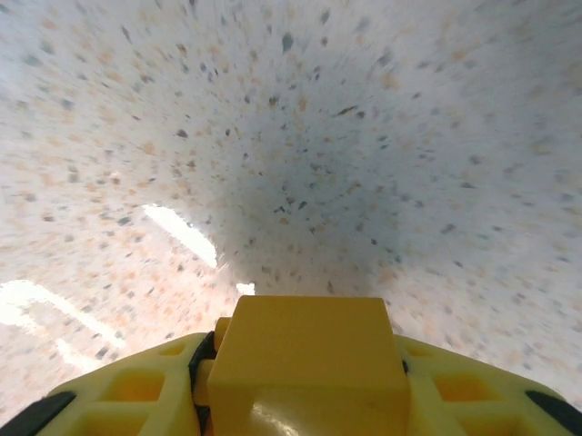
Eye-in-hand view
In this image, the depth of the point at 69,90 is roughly 10.4 cm.
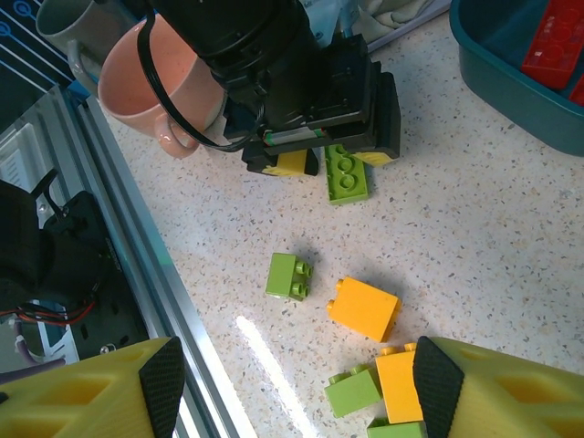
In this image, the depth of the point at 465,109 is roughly 28.8 cm.
